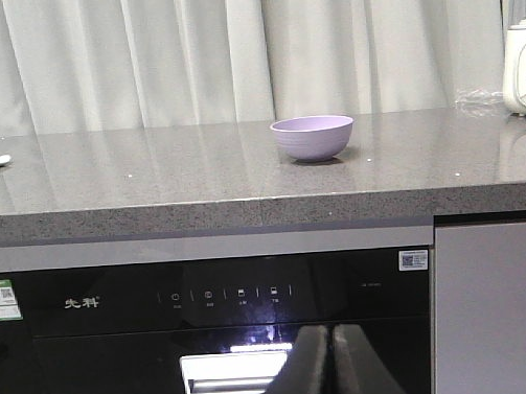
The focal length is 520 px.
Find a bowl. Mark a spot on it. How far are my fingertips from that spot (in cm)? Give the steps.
Where the fingertips would meet: at (330, 365), depth ≈ 12.0 cm
Bowl: at (311, 136), depth ≈ 76.9 cm
Forward = object depth − fingertip depth = 76.9 − 12.0 = 64.9 cm
Right of the fingertips ≈ -2.9 cm
Down from the fingertips ≈ -17.7 cm
Distance = √(forward² + right² + down²) = √(64.9² + (-2.9)² + (-17.7)²) = 67.3 cm
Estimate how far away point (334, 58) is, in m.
1.211
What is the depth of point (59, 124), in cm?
128.8
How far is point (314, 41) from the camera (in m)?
1.206
